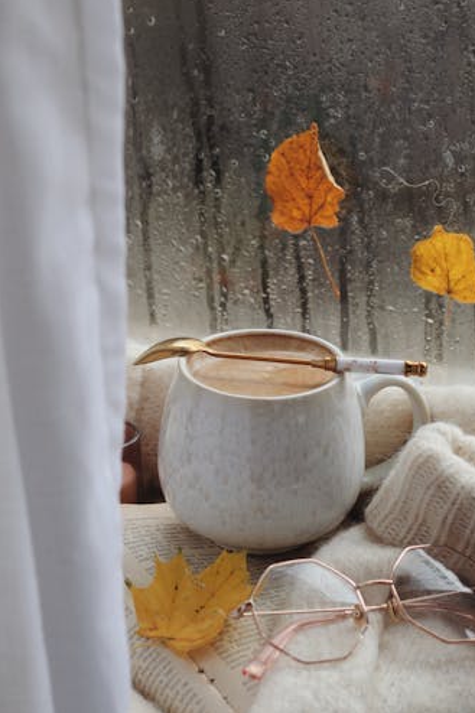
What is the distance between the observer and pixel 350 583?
61 cm

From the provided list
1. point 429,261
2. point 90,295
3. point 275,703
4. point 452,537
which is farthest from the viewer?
point 429,261

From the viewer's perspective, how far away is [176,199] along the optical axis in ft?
2.62

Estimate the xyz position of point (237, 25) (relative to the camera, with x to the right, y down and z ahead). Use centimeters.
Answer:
(0, -24, 74)

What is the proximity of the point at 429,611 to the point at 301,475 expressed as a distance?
4.2 inches

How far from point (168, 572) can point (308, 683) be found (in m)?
0.13

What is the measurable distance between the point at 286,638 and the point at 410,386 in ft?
0.66

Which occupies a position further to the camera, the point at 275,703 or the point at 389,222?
the point at 389,222

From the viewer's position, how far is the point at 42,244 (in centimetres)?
35

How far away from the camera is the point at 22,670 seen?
16.5 inches

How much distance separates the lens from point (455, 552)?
62cm

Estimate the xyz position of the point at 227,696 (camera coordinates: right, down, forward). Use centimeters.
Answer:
(-1, 18, 56)

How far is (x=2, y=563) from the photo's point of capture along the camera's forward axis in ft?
1.32

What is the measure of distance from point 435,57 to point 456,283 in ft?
0.54

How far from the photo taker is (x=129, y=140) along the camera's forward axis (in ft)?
2.59

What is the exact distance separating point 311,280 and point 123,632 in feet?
1.42

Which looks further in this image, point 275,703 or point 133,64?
point 133,64

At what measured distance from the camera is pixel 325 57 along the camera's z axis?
0.73 m

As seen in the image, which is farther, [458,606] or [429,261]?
[429,261]

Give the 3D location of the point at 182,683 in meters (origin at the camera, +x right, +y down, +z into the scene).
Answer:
(-0.03, 0.18, 0.57)

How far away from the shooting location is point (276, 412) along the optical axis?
1.99ft

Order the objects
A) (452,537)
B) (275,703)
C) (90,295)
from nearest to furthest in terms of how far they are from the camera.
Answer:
(90,295) < (275,703) < (452,537)

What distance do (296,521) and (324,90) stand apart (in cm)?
31
